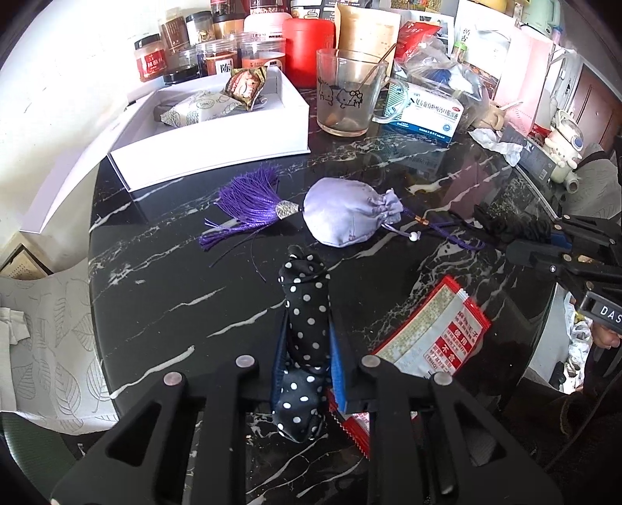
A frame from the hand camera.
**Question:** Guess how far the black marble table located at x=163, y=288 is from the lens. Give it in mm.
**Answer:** About 162 millimetres.

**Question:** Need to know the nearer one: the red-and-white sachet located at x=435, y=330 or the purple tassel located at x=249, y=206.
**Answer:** The red-and-white sachet.

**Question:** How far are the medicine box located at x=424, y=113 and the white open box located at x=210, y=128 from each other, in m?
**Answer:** About 0.302 metres.

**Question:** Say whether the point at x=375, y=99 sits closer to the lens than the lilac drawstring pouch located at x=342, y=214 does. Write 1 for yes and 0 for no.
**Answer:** 0

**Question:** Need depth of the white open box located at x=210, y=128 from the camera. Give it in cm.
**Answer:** About 20.0 centimetres.

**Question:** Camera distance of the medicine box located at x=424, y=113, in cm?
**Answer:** About 29.0 centimetres.

